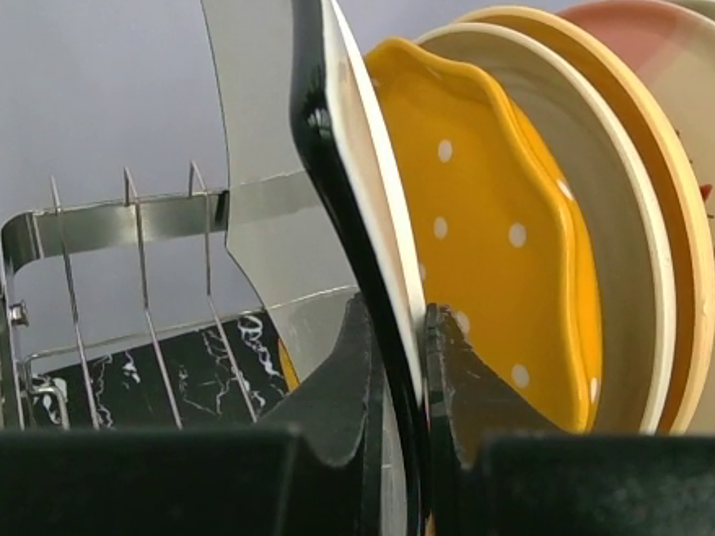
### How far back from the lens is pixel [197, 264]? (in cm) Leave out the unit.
66.6

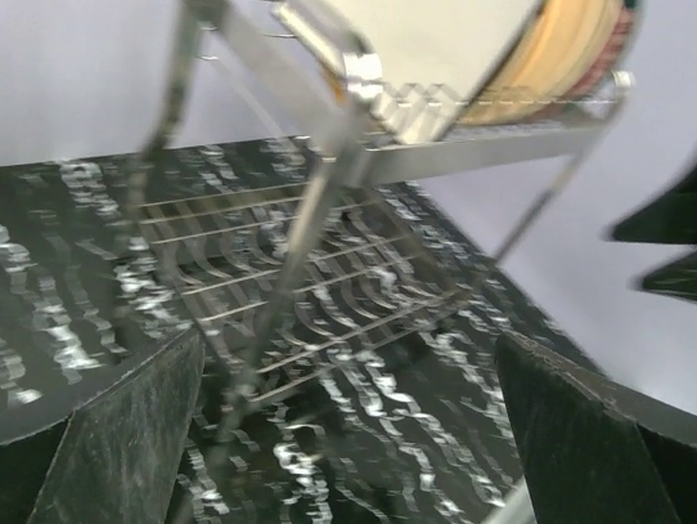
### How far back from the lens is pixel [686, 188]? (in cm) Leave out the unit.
44.6

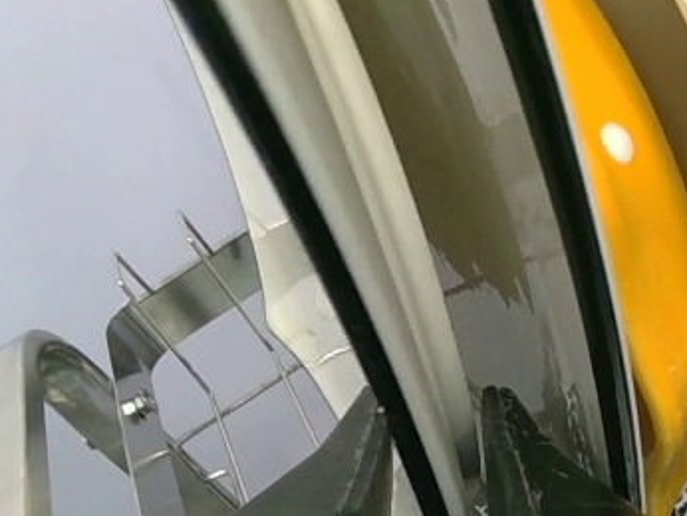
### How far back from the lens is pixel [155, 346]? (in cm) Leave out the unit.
33.6

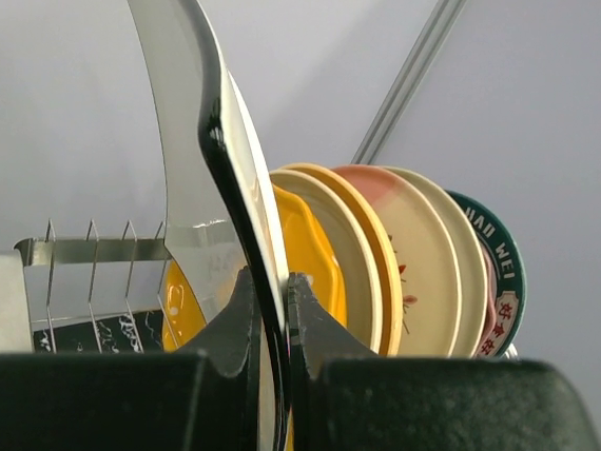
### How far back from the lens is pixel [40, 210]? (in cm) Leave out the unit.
51.7

